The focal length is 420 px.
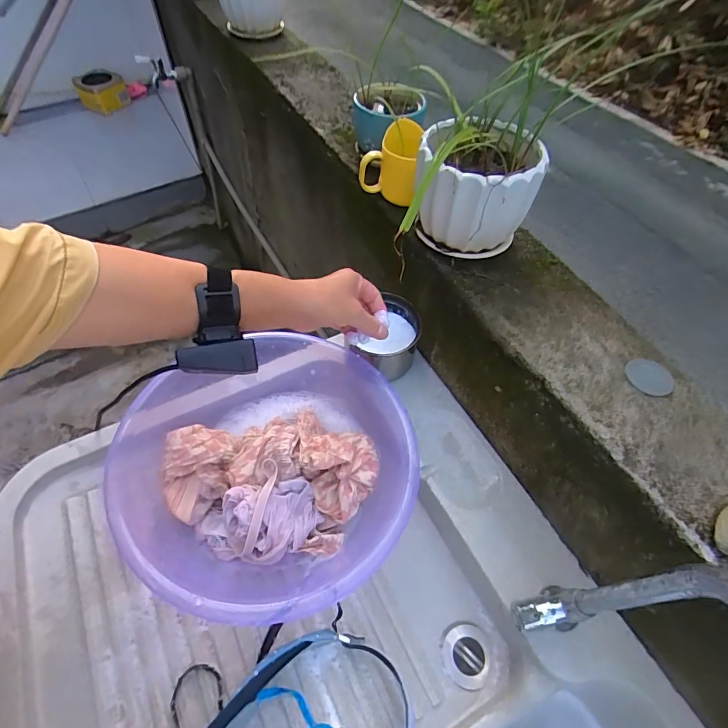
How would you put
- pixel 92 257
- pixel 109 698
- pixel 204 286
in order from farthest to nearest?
pixel 109 698, pixel 204 286, pixel 92 257

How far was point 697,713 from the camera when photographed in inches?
15.25

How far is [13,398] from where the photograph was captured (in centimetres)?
138.8

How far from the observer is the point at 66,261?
11.72 inches

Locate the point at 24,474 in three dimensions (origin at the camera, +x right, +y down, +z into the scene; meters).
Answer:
(-0.399, 0.130, 0.492)

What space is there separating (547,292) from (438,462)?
0.786ft

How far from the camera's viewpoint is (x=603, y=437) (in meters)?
0.38

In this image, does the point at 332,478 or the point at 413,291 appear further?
the point at 413,291

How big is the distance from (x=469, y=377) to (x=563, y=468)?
0.15 m

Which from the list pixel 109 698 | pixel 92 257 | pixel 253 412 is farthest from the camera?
pixel 253 412

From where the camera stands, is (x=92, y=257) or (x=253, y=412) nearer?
(x=92, y=257)

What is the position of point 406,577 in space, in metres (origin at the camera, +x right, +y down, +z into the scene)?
(0.051, 0.258, 0.507)

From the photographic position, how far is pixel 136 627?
1.431 ft

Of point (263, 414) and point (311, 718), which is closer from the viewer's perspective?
point (311, 718)

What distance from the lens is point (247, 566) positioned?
1.567ft

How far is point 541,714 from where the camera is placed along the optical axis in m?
0.48

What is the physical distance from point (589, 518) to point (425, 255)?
341 millimetres

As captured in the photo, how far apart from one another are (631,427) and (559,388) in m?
0.07

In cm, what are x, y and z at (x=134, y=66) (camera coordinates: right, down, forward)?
(-90.8, -117.7, 165.8)

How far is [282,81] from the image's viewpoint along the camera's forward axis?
74.3 centimetres

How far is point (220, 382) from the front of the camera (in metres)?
0.57

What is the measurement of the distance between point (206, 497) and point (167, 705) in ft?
0.63

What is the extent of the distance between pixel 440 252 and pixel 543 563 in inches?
14.38
